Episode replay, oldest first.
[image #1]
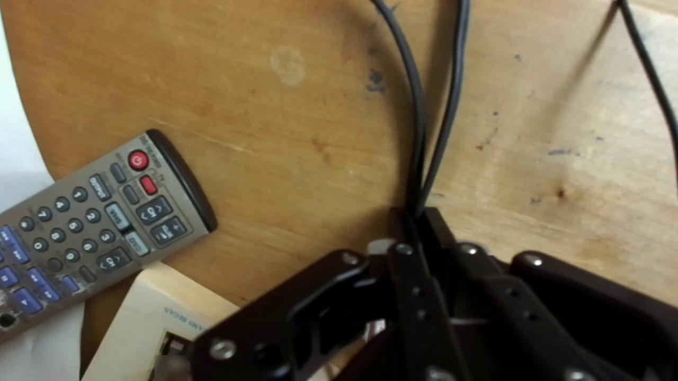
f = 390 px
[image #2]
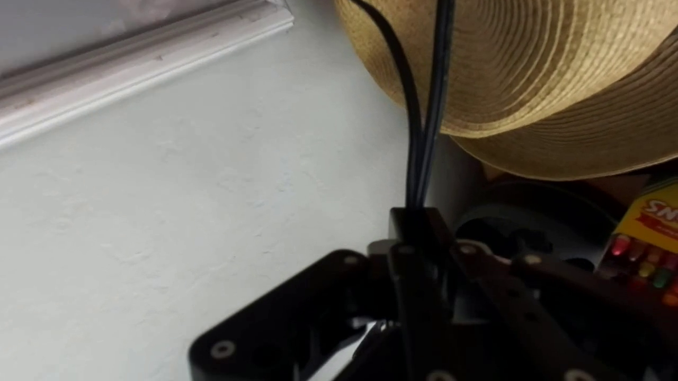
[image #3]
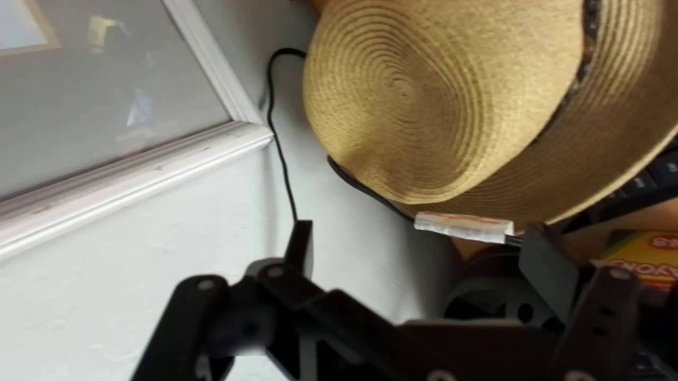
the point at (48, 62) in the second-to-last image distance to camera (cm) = 21.8
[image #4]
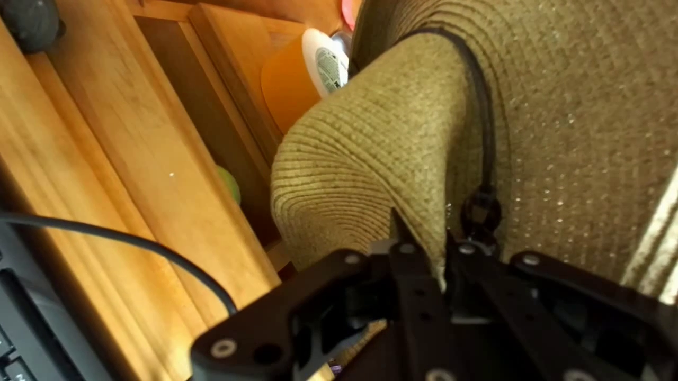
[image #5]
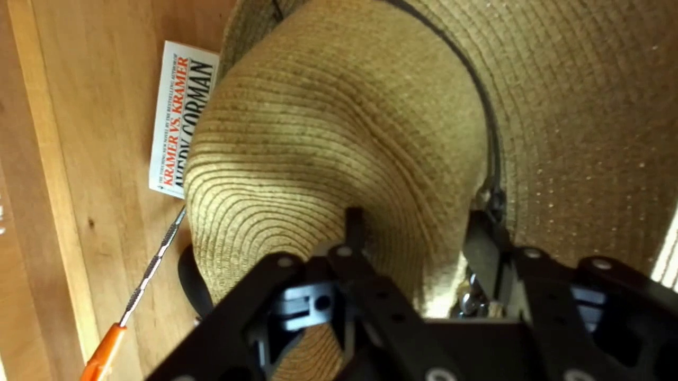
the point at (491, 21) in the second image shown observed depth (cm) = 16.6
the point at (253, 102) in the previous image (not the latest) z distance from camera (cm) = 32.2
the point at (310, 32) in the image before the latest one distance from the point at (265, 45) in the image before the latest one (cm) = 5.1
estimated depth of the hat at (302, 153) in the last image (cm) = 15.9
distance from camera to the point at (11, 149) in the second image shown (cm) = 21.6
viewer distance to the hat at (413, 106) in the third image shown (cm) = 23.5
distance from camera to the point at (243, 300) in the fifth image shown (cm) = 10.1
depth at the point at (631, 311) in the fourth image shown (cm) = 9.7
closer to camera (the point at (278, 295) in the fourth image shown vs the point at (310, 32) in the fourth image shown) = point at (278, 295) in the fourth image shown
